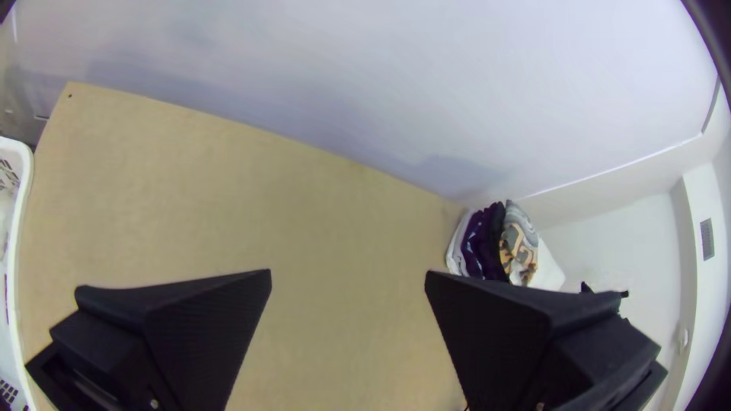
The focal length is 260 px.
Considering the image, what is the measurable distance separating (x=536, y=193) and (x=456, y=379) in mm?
891

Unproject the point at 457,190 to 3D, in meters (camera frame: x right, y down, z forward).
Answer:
(0.439, -0.079, 0.982)

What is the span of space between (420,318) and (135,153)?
628mm

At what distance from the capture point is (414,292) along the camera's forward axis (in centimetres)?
55.0

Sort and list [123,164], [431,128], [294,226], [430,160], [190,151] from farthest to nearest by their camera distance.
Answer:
[430,160] > [431,128] > [294,226] > [190,151] > [123,164]

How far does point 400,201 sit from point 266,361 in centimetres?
43.3

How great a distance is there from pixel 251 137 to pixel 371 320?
15.25 inches

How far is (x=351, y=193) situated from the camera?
50.3 centimetres

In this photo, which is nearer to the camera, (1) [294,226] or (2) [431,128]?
(1) [294,226]

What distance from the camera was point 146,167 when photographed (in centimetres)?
28.3

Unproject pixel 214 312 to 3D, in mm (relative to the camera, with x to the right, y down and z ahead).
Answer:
(-38, 29, 64)

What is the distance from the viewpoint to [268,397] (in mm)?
305

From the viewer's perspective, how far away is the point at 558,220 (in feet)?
4.417

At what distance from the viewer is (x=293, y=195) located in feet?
1.391

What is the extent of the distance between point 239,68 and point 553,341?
536mm

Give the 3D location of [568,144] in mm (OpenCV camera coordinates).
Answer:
(704, -211, 593)

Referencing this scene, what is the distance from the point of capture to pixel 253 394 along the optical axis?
294mm

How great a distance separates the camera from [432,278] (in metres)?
0.104

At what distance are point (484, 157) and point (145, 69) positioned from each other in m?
0.920

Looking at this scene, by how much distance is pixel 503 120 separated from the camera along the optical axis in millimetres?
551

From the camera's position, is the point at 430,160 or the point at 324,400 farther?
the point at 430,160

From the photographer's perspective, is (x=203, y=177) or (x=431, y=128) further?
(x=431, y=128)

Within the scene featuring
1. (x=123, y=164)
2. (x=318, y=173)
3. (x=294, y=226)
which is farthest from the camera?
(x=318, y=173)
